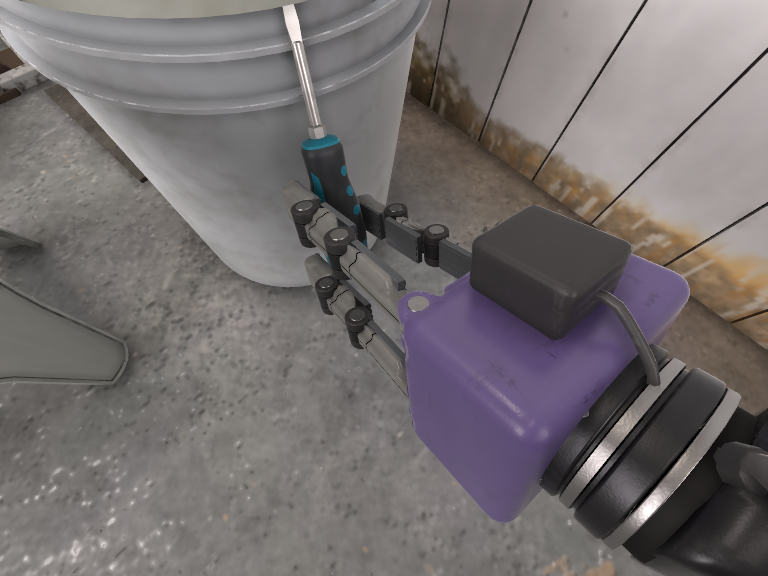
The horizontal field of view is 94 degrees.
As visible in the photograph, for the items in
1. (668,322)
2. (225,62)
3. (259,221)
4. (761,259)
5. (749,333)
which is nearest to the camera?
(668,322)

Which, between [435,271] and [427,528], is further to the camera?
[435,271]

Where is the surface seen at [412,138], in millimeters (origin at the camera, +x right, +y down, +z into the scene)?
(46, -243, 585)

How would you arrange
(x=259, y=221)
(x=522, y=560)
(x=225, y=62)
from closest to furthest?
1. (x=225, y=62)
2. (x=259, y=221)
3. (x=522, y=560)

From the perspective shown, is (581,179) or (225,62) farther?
(581,179)

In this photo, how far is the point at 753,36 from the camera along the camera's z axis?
0.986ft

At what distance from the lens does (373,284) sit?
0.14m

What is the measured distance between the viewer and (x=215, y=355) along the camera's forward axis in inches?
16.85

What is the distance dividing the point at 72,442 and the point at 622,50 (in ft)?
2.32

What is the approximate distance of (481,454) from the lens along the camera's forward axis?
0.11 meters

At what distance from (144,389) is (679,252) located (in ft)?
2.22

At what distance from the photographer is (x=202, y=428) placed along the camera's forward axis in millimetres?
395

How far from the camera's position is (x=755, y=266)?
1.353 ft

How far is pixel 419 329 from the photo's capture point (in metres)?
0.12

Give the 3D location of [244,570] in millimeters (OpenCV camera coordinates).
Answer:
(-134, 272, 347)

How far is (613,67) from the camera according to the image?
1.265 feet

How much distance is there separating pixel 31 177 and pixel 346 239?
2.035 feet

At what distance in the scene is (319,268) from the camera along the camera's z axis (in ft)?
0.77

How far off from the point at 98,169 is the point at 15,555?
0.47 meters

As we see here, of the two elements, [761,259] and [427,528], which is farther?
[761,259]

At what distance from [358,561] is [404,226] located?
0.34 metres

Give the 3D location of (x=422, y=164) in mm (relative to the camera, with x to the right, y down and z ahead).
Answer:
(60, -194, 564)
